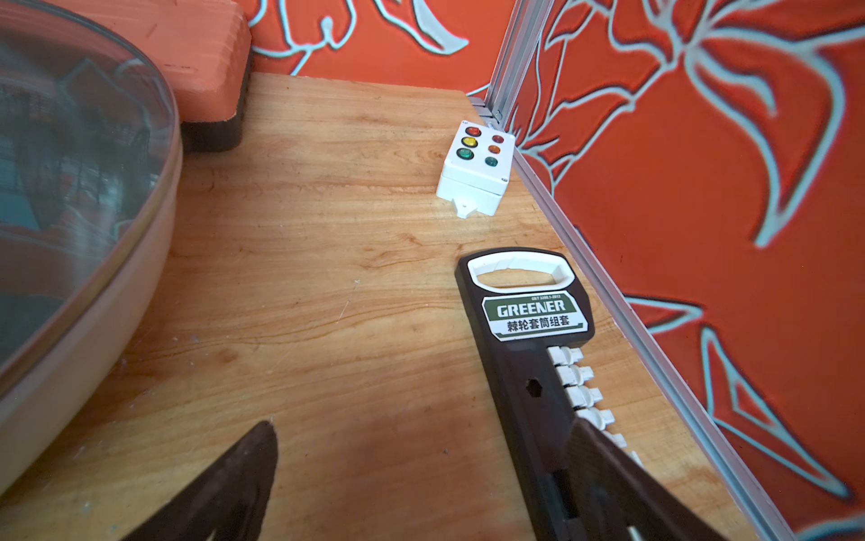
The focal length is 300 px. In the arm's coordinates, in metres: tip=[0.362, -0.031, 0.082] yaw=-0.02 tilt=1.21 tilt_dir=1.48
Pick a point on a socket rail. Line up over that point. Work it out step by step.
Socket rail: pixel (534, 324)
Going straight down, the gripper lands at: (398, 478)
Gap right in the image ~ 0.082 m
Gap up in the image ~ 0.081 m
Image right, in the arm's axes = (cos(yaw), sin(yaw)) = (cos(-0.02), sin(-0.02)) = (1.000, -0.020)
Image up, in the arm's axes = (-sin(yaw), cos(yaw)) = (0.020, 1.000)
Move = gap right * image right + gap up * image up = 0.082 * (1.000, -0.020) + 0.081 * (0.020, 1.000) = (0.084, 0.079) m
Target = tip + move = (0.362, -0.031) + (0.084, 0.079) = (0.446, 0.048) m
Length of the move = sqrt(0.084**2 + 0.079**2) = 0.115 m
Already lined up (within 0.02 m)? 0.115 >= 0.02, so no
